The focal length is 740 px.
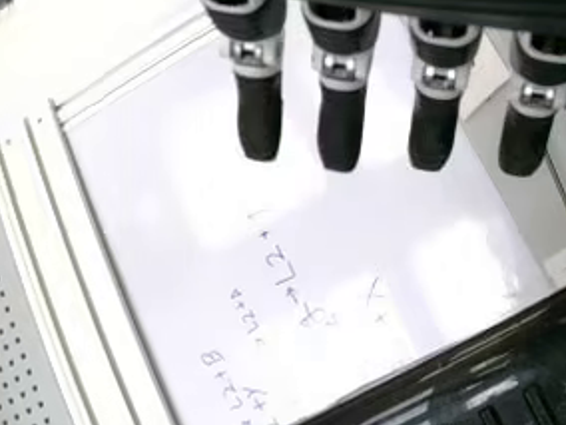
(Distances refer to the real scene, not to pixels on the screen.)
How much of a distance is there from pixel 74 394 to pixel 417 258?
1.472 ft

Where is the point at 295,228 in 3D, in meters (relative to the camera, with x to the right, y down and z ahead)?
(0.013, 0.018, 0.817)

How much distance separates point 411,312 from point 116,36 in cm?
48.2

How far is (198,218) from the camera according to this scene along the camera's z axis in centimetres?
85.5

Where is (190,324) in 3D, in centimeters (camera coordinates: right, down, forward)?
(-10.8, 12.8, 85.4)

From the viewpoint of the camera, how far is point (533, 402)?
25.8 centimetres

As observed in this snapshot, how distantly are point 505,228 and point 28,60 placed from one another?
61.4 centimetres

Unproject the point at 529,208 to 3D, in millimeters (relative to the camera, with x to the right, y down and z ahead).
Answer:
(241, -3, 704)

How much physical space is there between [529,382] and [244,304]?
58.9 cm

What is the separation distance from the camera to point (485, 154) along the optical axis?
0.74 m

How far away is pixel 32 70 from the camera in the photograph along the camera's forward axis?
0.92 metres

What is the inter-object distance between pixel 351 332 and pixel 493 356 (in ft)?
1.72

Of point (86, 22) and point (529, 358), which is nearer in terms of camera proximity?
point (529, 358)

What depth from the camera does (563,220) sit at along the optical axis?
688mm

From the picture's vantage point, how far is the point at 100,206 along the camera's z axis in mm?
899

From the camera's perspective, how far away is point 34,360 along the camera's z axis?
913 mm

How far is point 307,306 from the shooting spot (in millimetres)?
808

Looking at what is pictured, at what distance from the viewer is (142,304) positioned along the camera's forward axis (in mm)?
876

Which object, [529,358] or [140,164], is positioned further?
[140,164]

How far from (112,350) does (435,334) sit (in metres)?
0.38

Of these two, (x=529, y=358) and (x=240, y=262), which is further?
(x=240, y=262)
